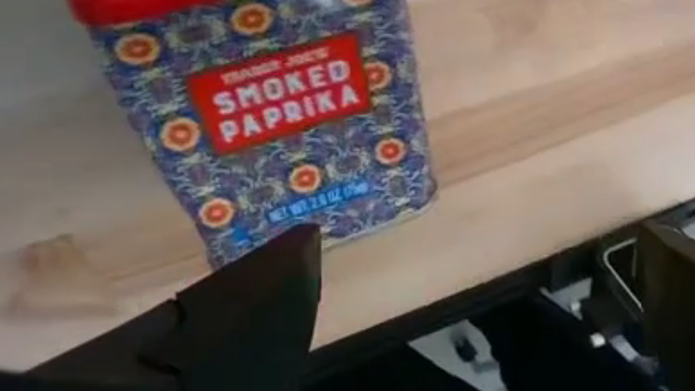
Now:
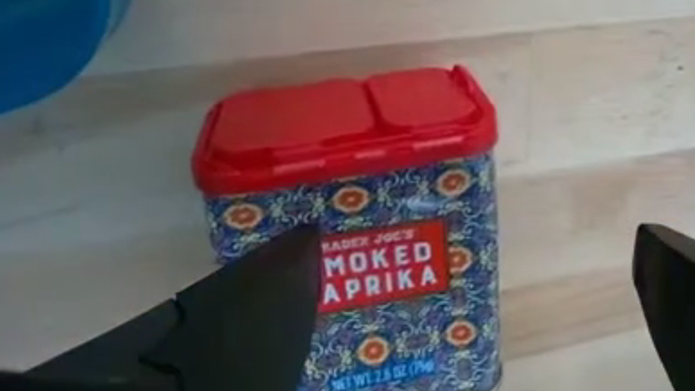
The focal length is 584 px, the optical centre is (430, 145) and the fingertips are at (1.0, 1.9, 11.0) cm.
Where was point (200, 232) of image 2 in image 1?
[97, 76]
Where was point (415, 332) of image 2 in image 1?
[344, 155]
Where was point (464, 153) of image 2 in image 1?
out of view
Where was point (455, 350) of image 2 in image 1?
[386, 169]
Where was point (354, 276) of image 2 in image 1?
[272, 104]
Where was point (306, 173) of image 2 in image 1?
out of view
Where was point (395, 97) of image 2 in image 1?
out of view
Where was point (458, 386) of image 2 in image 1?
[395, 203]
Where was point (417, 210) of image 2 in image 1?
[324, 26]
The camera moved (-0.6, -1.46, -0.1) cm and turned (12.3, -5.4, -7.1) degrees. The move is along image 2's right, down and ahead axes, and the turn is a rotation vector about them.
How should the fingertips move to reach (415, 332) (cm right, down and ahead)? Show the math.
Same point in image 1: (344, 155)
Lens distortion: small
With the camera's turn undone = (344, 155) rotated by (-12.3, 5.4, 7.1) degrees = (390, 274)
Parallax in y = 274 - 332 = -58 px
Pixels from centre = 274 - 145 = 129 px
Depth = (focal length * move down - pixels from centre * move ahead) / parallax = (584 * (-1.46) - 129 * (-0.1)) / (-58) = (-852.64 - (-12.9)) / (-58) = -839.74 / (-58) = 14.5 cm
Right of the camera = (x - centre x) * depth / focal length = (415 - 430) * 14.5 / 584 = -0.4 cm
Down from the camera = (y - centre y) * depth / focal length = (332 - 145) * 14.5 / 584 = 4.6 cm
From the fingertips = (right, down, depth) - fingertips = (-0.4, 4.6, 14.5) - (1.0, 1.9, 11.0) = (-1.4, 2.7, 3.5) cm
If I closed now, would that point be between the fingertips? no
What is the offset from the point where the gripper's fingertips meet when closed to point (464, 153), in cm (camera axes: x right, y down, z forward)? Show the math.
Same point in image 1: out of view, so can't triangulate
Estimated depth ≈ 12.4 cm
Right of the camera = (x - centre x) * depth / focal length = (464 - 430) * 12.4 / 584 = 0.7 cm
Down from the camera = (y - centre y) * depth / focal length = (153 - 145) * 12.4 / 584 = 0.2 cm
From the fingertips = (right, down, depth) - fingertips = (0.7, 0.2, 12.4) - (1.0, 1.9, 11.0) = (-0.3, -1.7, 1.4) cm
If I closed now, would that point be between the fingertips? no
